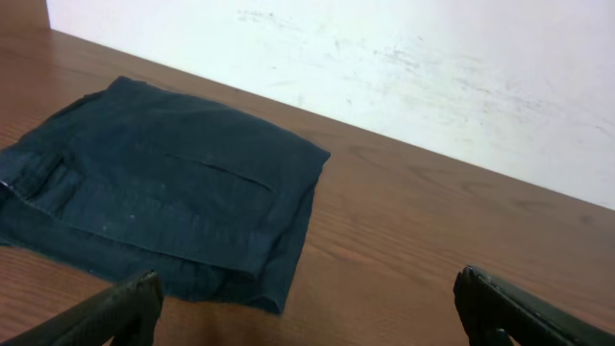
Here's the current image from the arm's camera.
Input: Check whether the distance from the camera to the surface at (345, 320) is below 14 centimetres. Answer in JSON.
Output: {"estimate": false}
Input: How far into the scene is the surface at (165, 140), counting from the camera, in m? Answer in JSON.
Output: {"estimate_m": 0.309}
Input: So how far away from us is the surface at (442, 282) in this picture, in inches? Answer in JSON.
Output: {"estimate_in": 13.0}
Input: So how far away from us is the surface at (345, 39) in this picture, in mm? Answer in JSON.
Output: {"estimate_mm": 516}
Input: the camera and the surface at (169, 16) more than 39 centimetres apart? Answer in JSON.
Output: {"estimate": true}
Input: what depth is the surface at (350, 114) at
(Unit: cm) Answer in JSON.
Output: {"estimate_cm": 58.5}
